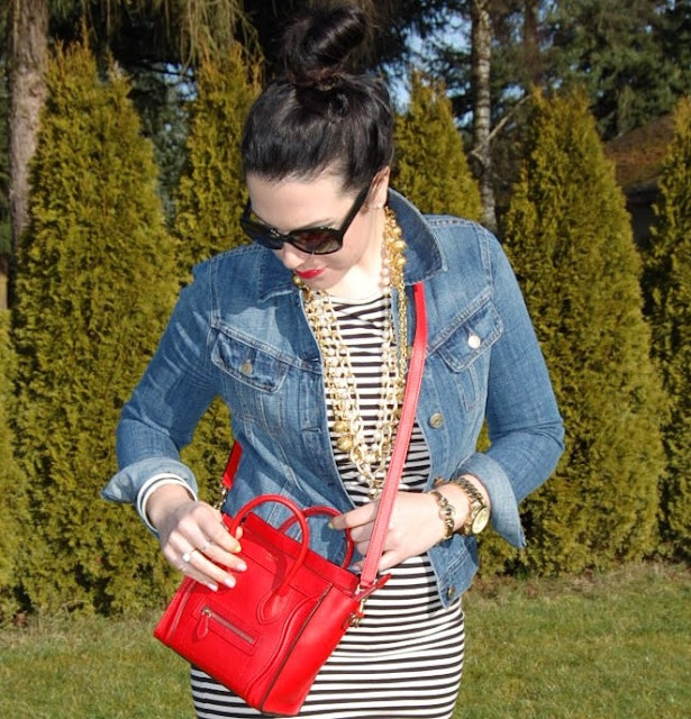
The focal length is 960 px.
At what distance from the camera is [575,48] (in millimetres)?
26516

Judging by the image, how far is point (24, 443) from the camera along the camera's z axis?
5.79m

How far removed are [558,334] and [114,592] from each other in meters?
3.28

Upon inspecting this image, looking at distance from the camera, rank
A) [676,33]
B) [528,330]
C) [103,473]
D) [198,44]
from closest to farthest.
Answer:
[528,330]
[103,473]
[198,44]
[676,33]

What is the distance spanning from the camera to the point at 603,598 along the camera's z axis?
20.3 ft

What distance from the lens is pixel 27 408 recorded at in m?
5.81

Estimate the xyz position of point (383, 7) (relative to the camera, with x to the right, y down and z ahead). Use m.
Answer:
(0.48, -4.40, 11.99)

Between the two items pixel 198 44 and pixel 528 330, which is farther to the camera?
pixel 198 44

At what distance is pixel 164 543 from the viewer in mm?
1709

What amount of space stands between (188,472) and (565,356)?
4.85 m

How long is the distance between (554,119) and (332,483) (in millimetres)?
5192

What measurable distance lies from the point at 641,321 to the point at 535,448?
16.3 ft

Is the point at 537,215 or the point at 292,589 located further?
the point at 537,215

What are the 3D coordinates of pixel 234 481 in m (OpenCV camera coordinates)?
(-0.23, 0.25, 1.98)

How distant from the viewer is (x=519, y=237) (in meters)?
6.48

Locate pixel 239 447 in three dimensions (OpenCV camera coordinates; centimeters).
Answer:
(-22, 18, 199)

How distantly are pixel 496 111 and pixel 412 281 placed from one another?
24009mm

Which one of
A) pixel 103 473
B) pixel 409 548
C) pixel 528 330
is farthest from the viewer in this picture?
pixel 103 473

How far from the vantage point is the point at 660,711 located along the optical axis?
446cm

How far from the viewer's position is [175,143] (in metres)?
16.3

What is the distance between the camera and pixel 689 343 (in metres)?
6.71

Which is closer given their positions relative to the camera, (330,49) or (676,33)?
(330,49)

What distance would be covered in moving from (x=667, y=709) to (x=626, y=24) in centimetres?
2558
